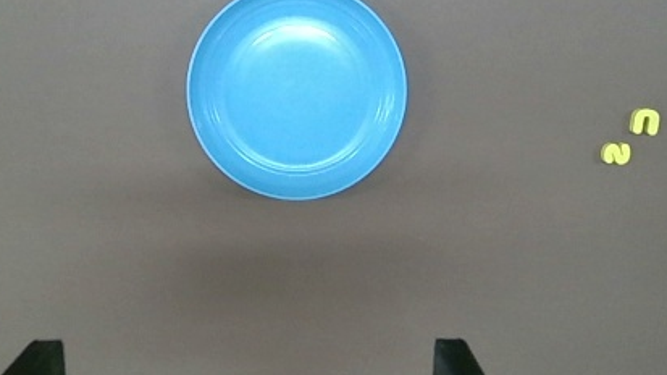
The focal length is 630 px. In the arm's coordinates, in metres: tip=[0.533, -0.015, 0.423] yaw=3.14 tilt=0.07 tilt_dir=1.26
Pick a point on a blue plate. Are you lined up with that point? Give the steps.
Blue plate: at (294, 84)
Going straight down, the gripper lands at: (290, 112)
Error right in the image ≈ 0.005 m
Error up in the image ≈ 0.025 m
Image right, in the arm's axes = (cos(yaw), sin(yaw)) = (cos(3.14), sin(3.14)) = (-1.000, 0.002)
Image up, in the arm's axes = (-sin(yaw), cos(yaw)) = (-0.002, -1.000)
Move = error right × image right + error up × image up = 0.005 × (-1.000, 0.002) + 0.025 × (-0.002, -1.000) = (-0.005, -0.025) m
New position = tip + move = (0.533, -0.015) + (-0.005, -0.025) = (0.528, -0.040) m
Distance to move = √((-0.005)² + (-0.025)²) = 0.025 m
Lined up (within 0.02 m)? 0.025 ≥ 0.02, so no
